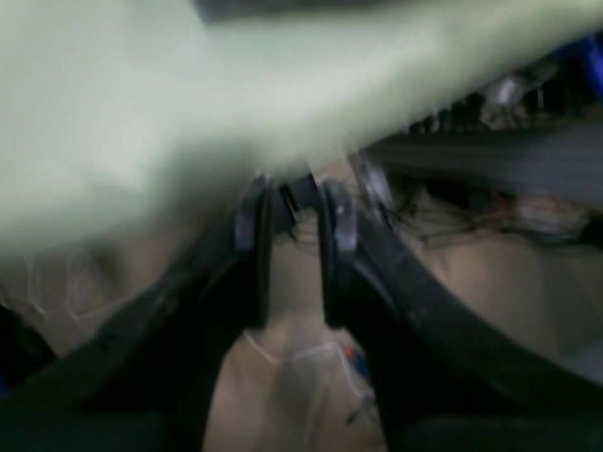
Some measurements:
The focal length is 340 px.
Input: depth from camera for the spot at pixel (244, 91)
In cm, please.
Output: About 16.5 cm from the camera.
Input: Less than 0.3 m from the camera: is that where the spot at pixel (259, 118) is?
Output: yes
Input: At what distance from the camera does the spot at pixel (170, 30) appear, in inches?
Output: Estimated at 6.0 in.
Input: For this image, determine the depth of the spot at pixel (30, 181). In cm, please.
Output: About 15.8 cm.
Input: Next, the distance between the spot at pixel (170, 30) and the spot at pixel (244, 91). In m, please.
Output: It comes to 0.041 m.
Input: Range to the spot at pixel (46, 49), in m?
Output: I'd say 0.147 m.
